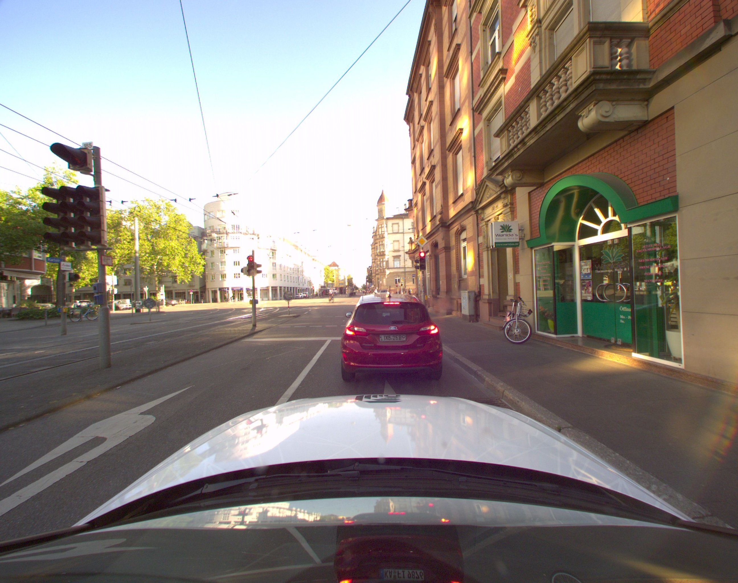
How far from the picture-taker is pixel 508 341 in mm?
7136

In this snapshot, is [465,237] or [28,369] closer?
[28,369]

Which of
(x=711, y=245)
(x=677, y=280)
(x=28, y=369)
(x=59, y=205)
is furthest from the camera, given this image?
(x=28, y=369)

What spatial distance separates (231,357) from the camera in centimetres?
665

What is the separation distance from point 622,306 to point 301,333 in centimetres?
905

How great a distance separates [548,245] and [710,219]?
3259 mm

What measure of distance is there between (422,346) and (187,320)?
16.9m

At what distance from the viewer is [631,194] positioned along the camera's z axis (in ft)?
15.2

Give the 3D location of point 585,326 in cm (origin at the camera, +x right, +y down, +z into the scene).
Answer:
(499, 85, 650)

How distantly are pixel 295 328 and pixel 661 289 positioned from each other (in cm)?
1078

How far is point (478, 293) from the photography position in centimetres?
1111

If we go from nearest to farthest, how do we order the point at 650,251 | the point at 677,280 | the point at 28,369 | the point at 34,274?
the point at 677,280 → the point at 650,251 → the point at 28,369 → the point at 34,274

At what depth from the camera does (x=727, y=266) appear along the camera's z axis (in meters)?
3.41

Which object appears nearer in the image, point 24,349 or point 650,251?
point 650,251

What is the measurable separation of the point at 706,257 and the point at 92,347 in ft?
45.2

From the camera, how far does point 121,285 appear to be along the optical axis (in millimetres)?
69530

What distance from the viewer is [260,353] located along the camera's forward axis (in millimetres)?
6855

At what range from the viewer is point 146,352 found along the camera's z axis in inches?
272

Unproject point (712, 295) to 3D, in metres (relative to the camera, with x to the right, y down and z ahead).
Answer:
(4.37, 0.07, 3.57)

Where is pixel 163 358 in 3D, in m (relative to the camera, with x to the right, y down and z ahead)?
(-4.72, 1.51, 6.17)

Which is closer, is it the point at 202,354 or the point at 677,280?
the point at 677,280

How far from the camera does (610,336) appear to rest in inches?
231

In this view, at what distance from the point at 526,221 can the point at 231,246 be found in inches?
2594
